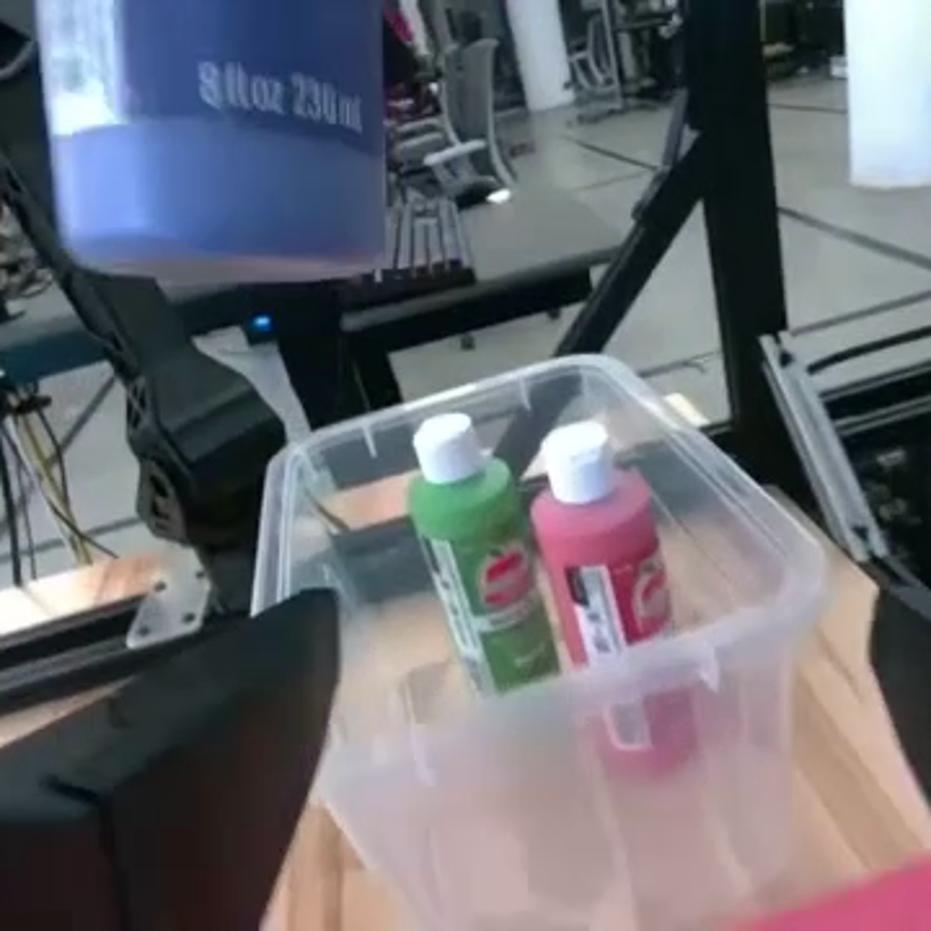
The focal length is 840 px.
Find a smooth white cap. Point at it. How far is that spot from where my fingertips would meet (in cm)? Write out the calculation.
Where the fingertips would meet: at (612, 620), depth: about 11.0 cm
Smooth white cap: at (451, 453), depth: about 36.7 cm
Forward = object depth - fingertip depth = 36.7 - 11.0 = 25.7 cm
Right of the fingertips: about -4.7 cm
Down from the fingertips: about -2.8 cm
Total distance = sqrt(forward^2 + right^2 + down^2) = sqrt(25.7^2 + (-4.7)^2 + (-2.8)^2) = 26.3 cm
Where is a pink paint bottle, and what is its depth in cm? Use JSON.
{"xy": [593, 508], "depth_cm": 32.7}
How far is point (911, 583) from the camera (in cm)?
46.0
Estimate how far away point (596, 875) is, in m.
0.29
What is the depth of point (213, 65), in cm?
10.8
